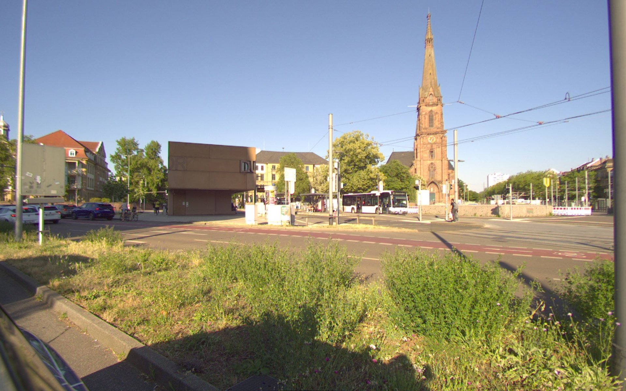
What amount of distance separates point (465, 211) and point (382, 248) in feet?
111

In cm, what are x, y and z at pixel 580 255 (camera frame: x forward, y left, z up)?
(936, -784, -172)

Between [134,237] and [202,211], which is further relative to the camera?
[202,211]

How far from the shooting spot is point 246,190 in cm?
3612

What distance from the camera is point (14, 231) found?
44.4 feet

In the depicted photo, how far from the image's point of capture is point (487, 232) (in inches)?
688

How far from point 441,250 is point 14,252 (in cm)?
1234

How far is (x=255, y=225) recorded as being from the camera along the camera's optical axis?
22101 mm

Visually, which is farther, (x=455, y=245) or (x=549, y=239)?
(x=549, y=239)

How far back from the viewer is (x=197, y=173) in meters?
34.2

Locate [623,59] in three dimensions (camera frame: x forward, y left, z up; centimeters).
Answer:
(238, -231, 96)

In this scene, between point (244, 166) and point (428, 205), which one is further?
point (428, 205)

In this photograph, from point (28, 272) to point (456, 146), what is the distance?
26731mm

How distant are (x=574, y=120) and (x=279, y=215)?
17105mm

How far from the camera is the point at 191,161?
111ft

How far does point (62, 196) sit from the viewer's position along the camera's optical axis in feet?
36.4

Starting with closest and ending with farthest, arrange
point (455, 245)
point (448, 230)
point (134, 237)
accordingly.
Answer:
point (455, 245) → point (134, 237) → point (448, 230)

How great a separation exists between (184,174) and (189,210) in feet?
17.1

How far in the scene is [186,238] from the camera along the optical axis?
14.0 meters

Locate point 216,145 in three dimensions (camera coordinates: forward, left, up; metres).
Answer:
(34.93, 9.78, 5.09)

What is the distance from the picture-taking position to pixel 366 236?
14.5 meters

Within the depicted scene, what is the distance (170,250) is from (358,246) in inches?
248

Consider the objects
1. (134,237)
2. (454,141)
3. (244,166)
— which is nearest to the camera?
(134,237)
